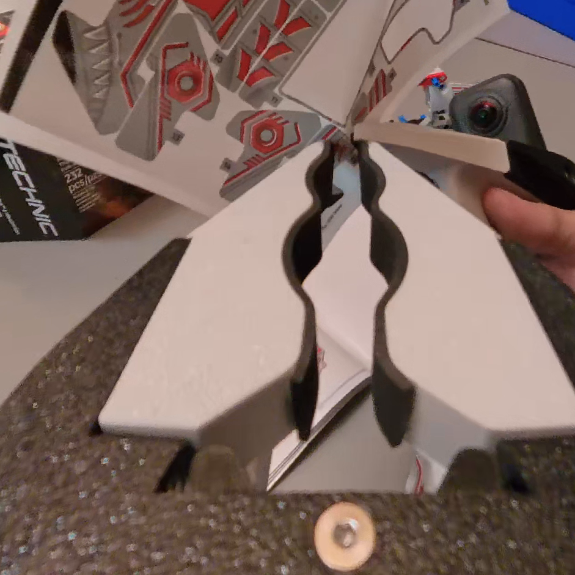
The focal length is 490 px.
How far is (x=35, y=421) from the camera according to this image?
0.241 ft

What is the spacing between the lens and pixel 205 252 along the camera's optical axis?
9.6 centimetres

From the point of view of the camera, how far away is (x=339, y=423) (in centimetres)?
30.0

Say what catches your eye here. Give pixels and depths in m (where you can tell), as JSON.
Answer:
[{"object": "small part-built model", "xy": [435, 91]}, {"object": "black Lego box", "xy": [16, 170], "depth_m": 0.350}]

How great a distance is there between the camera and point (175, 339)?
81mm

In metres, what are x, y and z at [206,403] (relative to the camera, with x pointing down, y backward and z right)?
(0.015, -0.073, -0.010)

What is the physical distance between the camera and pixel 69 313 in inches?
14.22

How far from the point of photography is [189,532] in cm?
5.7

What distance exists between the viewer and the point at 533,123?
251 millimetres

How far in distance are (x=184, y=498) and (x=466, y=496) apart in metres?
0.031

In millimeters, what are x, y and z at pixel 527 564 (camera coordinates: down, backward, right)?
(26, -51, 24)

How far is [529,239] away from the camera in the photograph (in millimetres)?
177
